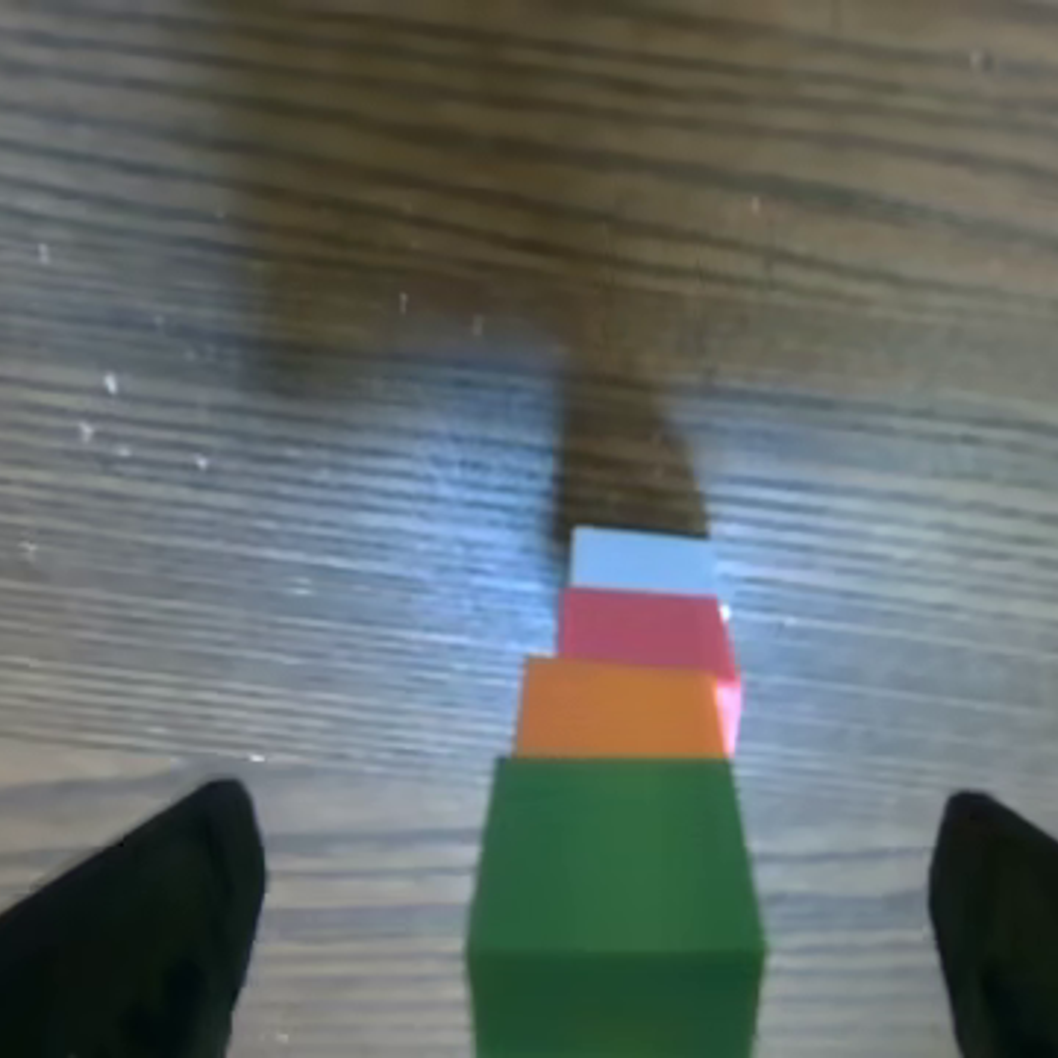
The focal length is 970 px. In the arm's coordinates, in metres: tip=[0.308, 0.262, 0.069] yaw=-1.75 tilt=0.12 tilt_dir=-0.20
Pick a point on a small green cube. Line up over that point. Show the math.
Small green cube: at (615, 927)
Where the gripper would land: (591, 834)
Offset right in the picture ≈ 0.003 m
Offset up in the picture ≈ 0.003 m
Picture right, in the arm's axes = (cos(yaw), sin(yaw)) = (cos(-1.75), sin(-1.75)) = (-0.178, -0.984)
Picture up, in the arm's axes = (-sin(yaw), cos(yaw)) = (0.984, -0.178)
Move = offset right × picture right + offset up × picture up = 0.003 × (-0.178, -0.984) + 0.003 × (0.984, -0.178) = (0.002, -0.003) m
Target = tip + move = (0.308, 0.262) + (0.002, -0.003) = (0.310, 0.259) m
Distance to move = √(0.002² + (-0.003)²) = 0.004 m
Lined up to begin with (within 0.02 m)? 0.004 < 0.02, so yes
